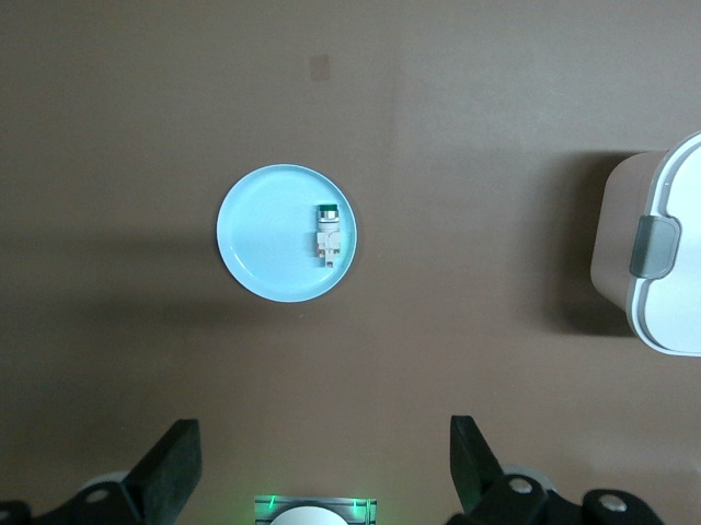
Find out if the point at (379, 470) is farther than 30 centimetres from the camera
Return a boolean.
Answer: True
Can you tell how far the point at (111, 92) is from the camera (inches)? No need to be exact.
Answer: Approximately 21 inches
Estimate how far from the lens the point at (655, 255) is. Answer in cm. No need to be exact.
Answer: Approximately 43 centimetres
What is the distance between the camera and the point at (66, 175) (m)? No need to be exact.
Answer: Approximately 0.56 metres
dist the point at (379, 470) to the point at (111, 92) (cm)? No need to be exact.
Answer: Approximately 66 centimetres
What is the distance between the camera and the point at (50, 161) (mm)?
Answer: Approximately 558 millimetres
